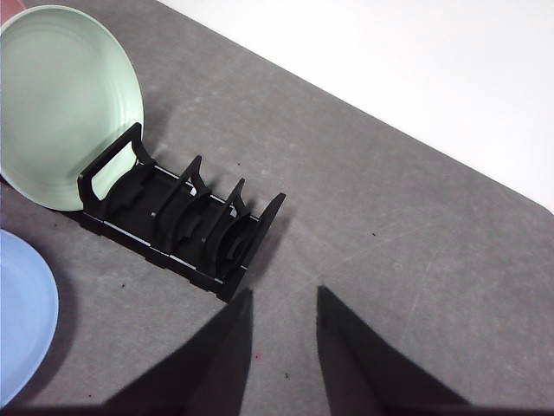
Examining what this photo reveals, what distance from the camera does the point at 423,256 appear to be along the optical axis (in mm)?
588

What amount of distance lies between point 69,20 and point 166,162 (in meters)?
0.199

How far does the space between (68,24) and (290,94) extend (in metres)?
0.406

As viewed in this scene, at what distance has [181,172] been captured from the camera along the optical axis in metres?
0.528

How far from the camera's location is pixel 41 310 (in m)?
0.354

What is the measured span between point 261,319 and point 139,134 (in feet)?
0.850

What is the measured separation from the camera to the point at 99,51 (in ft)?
1.411

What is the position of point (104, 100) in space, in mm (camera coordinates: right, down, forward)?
(-209, -124, 458)

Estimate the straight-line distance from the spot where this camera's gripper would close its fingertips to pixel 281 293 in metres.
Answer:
0.354

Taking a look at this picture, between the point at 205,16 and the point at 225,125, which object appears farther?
the point at 205,16

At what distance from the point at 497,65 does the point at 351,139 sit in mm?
263

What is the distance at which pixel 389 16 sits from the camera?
65.2cm

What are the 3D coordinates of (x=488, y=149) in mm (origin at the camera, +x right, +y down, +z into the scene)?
(391, -109, 750)

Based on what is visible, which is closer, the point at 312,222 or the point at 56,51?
the point at 56,51

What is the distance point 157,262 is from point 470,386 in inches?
15.93

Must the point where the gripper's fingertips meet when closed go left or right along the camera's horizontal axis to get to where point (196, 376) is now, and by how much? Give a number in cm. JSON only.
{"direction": "left", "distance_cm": 1.8}

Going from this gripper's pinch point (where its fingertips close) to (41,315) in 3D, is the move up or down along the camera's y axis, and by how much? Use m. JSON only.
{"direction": "down", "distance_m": 0.068}

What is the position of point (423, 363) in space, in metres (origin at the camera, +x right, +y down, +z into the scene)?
(0.170, 0.191, 0.477)

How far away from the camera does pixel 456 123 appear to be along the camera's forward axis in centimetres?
73.5

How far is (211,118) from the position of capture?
2.005ft

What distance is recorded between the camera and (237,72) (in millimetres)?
707

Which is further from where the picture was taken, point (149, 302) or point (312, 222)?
point (312, 222)

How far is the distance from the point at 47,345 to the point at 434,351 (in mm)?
426

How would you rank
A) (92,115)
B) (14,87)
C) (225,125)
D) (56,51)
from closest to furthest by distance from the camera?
(14,87), (56,51), (92,115), (225,125)

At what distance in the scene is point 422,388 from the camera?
7.0cm

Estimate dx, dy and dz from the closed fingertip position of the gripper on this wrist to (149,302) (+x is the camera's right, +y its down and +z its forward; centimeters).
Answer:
(-14.2, 7.1, 28.7)

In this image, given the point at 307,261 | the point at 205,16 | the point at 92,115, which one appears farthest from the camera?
the point at 205,16
